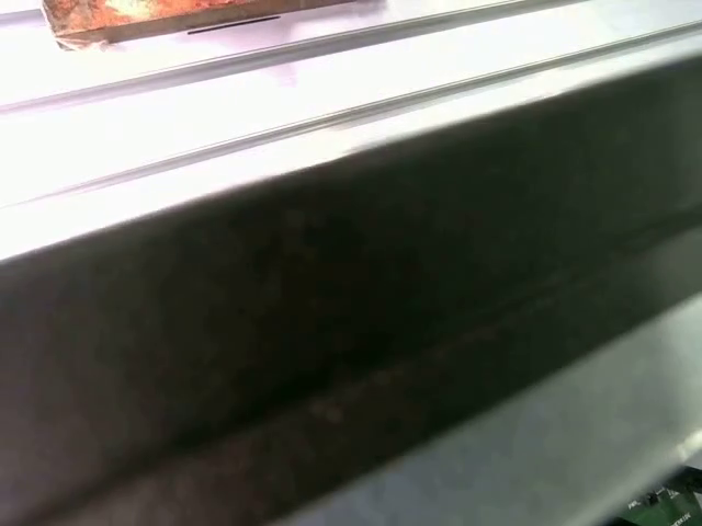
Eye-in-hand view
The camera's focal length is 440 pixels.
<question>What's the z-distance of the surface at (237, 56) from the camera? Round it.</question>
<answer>The depth is 20 cm.</answer>
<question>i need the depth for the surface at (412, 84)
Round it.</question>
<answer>22 cm.</answer>
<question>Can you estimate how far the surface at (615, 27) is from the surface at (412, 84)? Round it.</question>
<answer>15 cm or so.</answer>
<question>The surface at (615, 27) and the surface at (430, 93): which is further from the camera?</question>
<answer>The surface at (615, 27) is more distant.</answer>
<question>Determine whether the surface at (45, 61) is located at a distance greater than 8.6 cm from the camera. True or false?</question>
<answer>true</answer>
